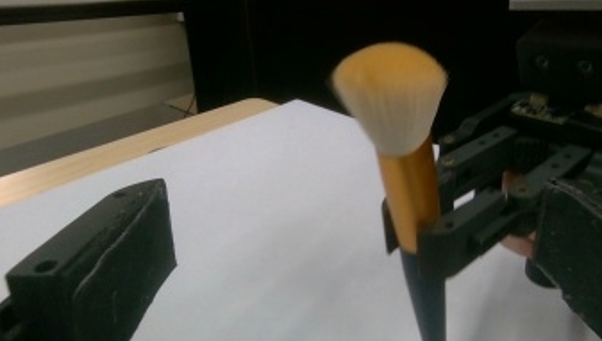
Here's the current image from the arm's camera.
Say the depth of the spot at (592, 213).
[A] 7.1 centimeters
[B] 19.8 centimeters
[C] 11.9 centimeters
A
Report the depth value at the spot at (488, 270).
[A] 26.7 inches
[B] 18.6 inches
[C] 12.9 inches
C
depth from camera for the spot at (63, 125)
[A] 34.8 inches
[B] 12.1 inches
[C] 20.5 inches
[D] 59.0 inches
D
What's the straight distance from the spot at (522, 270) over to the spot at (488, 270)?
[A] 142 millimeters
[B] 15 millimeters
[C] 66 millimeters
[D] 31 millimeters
D
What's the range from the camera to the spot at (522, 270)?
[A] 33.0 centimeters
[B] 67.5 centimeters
A
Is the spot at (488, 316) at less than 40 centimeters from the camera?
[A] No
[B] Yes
B
